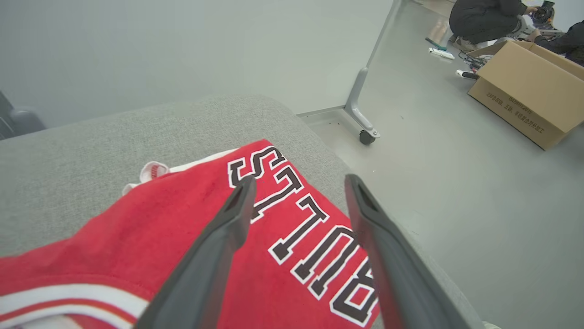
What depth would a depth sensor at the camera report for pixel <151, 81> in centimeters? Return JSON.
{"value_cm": 52.0}
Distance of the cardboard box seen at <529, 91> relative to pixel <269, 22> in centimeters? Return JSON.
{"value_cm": 141.1}
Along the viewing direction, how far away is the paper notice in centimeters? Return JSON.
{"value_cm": null}
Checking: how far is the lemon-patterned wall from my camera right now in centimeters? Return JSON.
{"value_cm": null}
